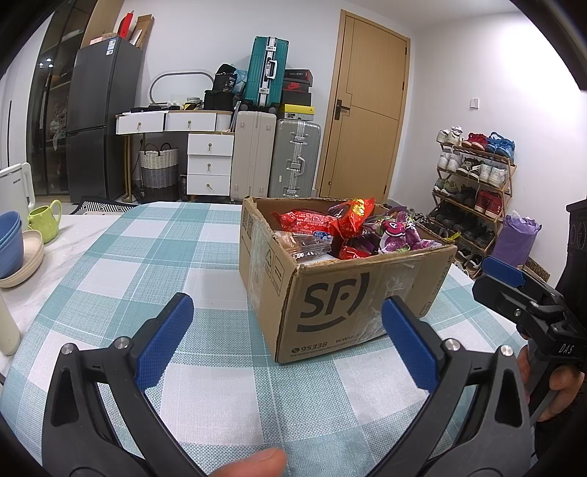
1. Please report the distance between the lens and the shoe rack @ (473,177). [m] No need to be exact. Leave out the unit.
1.5
2. Tell me the distance from the camera to the table @ (110,265). [m] No need to be exact. Leave out the unit.
0.3
3. Which is the closer of the two, point (314,155) or the brown cardboard SF box @ (341,294)?
brown cardboard SF box @ (341,294)
4. i need the depth for point (339,97)
[m] No need to be exact. Leave out the unit.
2.3
5. is point (368,169) behind point (391,223) depth-wise
Yes.
6. Compare the depth of point (375,305) and point (343,53); which is closer to the camera?
point (375,305)
7. Depth of point (314,40) from the viewer in m? No need to be exact. Leave out the unit.
1.9
8. Quick check: how far is the brown cardboard SF box @ (341,294) from the table @ (110,265) in m? No need to be exact. Leave out the unit.
0.3
